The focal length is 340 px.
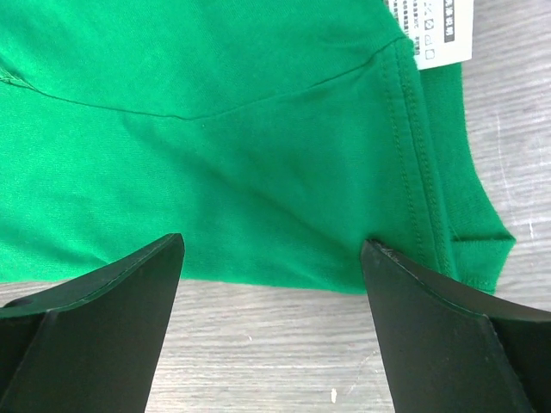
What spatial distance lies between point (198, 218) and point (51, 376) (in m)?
0.107

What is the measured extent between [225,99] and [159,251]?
0.072 m

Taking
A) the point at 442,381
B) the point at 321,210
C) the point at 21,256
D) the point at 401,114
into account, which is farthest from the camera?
the point at 21,256

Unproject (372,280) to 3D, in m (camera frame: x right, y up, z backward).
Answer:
(0.038, -0.030, -0.134)

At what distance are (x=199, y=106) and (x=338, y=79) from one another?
63 mm

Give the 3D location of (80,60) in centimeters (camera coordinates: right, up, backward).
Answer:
(-9.5, 7.0, -16.1)

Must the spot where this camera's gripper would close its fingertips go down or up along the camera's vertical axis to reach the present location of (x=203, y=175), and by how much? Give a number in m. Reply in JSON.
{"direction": "up", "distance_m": 0.033}

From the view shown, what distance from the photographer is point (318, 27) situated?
13.2 cm

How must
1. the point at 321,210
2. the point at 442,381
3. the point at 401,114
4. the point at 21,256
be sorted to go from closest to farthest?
1. the point at 442,381
2. the point at 401,114
3. the point at 321,210
4. the point at 21,256

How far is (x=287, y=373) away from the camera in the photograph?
184 millimetres

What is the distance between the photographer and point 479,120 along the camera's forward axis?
13.1cm

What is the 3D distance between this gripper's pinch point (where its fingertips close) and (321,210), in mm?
28

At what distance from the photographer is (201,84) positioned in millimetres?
150

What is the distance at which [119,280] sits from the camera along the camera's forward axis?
92mm

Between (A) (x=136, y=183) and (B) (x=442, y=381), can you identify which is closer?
(B) (x=442, y=381)

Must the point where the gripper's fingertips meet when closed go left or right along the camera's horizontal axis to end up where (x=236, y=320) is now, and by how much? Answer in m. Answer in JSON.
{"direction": "left", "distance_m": 0.019}

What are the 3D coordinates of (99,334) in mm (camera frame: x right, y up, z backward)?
(-43, -31, -81)

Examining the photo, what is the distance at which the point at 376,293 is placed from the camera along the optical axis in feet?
0.419

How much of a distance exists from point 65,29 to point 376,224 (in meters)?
0.173

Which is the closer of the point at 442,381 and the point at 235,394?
the point at 442,381

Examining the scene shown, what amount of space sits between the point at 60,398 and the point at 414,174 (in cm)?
13.3

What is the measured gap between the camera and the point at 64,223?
7.39 inches

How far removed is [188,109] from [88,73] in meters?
0.055

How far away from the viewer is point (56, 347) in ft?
0.214

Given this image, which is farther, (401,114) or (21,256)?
(21,256)

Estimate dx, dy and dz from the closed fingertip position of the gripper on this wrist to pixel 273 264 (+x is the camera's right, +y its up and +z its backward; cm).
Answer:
(0.1, -1.1, -1.6)

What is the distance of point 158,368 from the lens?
0.206 m
